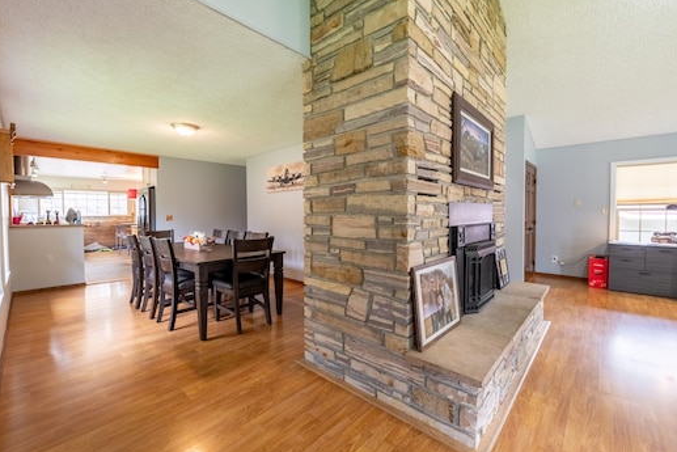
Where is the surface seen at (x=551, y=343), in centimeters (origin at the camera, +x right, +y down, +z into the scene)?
(192, 107, 288)

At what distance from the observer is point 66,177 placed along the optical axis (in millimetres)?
9048

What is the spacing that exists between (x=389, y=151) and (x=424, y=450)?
1589 mm

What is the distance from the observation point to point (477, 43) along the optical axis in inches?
101

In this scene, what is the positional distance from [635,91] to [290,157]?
468 centimetres

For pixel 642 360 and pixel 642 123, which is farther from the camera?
pixel 642 123

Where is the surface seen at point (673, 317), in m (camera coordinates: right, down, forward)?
(3.72, 1.02, 3.62)

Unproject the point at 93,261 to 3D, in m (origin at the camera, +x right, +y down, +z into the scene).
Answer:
(-6.01, 0.86, 7.14)

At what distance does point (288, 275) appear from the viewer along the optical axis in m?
5.43

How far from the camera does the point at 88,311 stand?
3.52m

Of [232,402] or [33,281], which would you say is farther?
[33,281]

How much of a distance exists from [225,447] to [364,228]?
1.39 meters

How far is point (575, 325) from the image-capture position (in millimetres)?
3352

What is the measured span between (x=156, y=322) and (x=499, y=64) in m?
4.41

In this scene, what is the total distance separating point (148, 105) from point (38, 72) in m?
0.88

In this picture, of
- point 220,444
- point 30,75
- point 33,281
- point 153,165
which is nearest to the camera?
point 220,444

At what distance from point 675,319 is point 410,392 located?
3723 mm

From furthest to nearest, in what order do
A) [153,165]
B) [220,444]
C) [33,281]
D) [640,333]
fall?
[153,165] → [33,281] → [640,333] → [220,444]

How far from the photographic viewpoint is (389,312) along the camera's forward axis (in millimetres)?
1844

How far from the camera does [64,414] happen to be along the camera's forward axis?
1740mm

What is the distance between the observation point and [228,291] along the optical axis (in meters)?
2.98

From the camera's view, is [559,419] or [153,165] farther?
[153,165]

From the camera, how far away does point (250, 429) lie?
5.50ft
